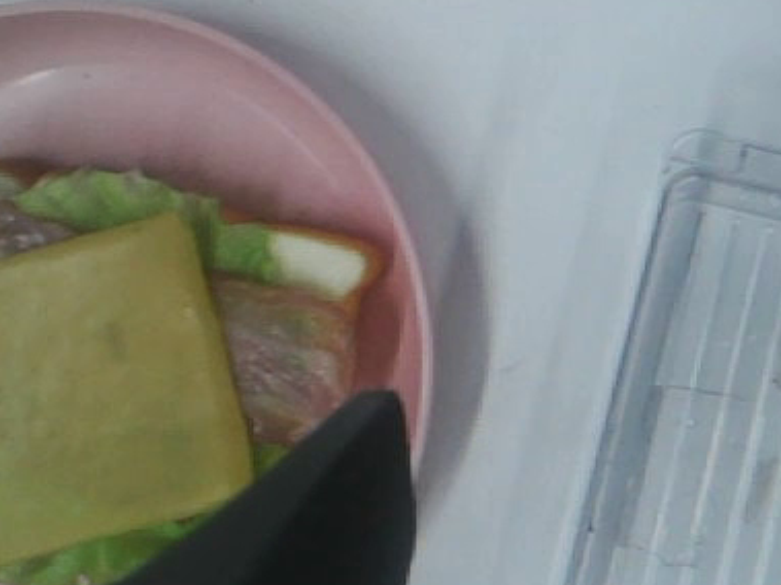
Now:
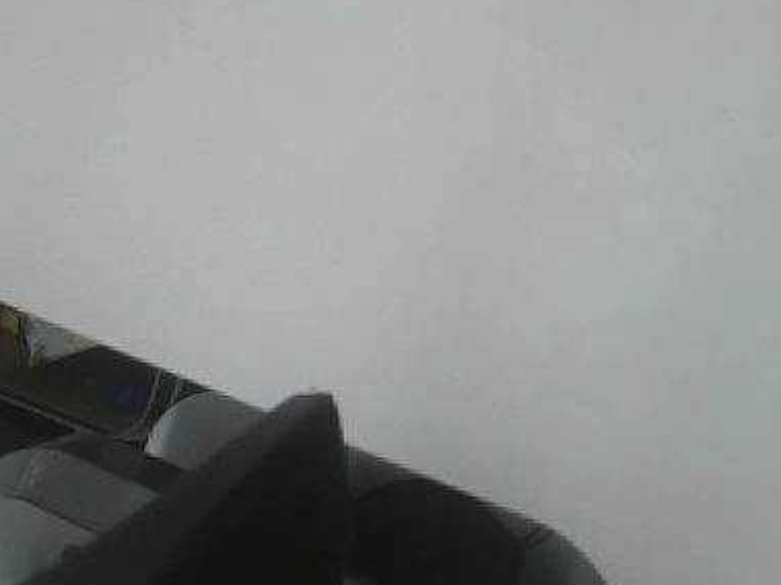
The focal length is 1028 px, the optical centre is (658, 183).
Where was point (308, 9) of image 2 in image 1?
out of view
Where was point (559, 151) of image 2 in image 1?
out of view
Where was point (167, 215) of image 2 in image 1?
out of view
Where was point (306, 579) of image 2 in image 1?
on the gripper
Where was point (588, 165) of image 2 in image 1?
out of view
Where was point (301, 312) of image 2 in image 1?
out of view
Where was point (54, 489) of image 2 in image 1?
out of view
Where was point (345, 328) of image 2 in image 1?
out of view
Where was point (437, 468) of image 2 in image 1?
out of view
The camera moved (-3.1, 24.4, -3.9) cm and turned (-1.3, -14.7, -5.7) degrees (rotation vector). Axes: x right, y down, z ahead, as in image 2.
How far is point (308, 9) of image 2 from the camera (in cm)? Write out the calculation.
In image 1: out of view, so can't triangulate
Depth by eye ≈ 40.3 cm
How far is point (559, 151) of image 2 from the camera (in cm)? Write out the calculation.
In image 1: out of view, so can't triangulate
Depth by eye ≈ 38.2 cm
